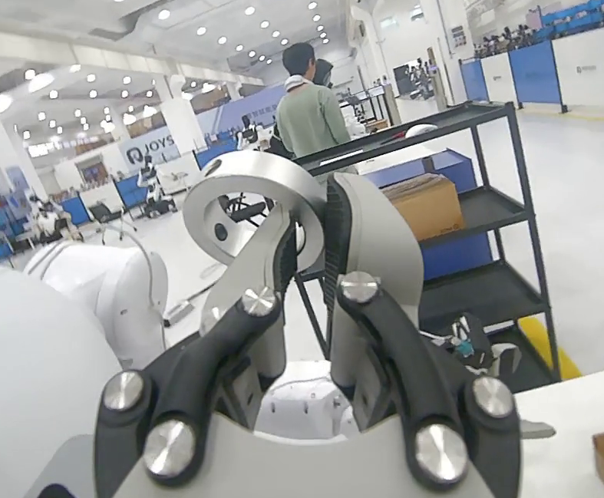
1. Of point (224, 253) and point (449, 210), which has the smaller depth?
point (224, 253)
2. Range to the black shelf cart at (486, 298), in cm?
126.2 centimetres
